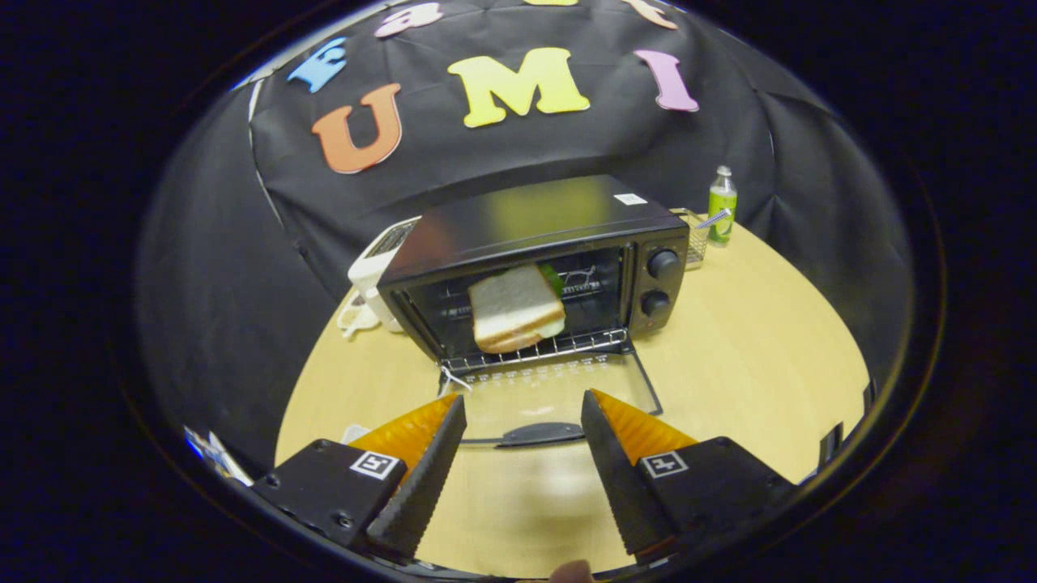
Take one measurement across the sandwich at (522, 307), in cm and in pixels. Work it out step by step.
Actual size: about 10.4 cm
Edges: (472, 314), (562, 303)
Size in pixels = sqrt((562 - 472)^2 + (314 - 303)^2) = 91 px
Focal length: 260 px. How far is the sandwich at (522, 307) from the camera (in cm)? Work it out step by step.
Depth = focal length * actual size / size in pixels = 260 * 10.4 / 91 = 29.7 cm
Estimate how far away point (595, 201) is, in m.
0.287
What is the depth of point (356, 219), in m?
0.631
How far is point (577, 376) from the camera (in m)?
0.303
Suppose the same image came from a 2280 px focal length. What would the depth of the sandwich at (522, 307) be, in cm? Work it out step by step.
Depth = focal length * actual size / size in pixels = 2280 * 10.4 / 91 = 260.6 cm
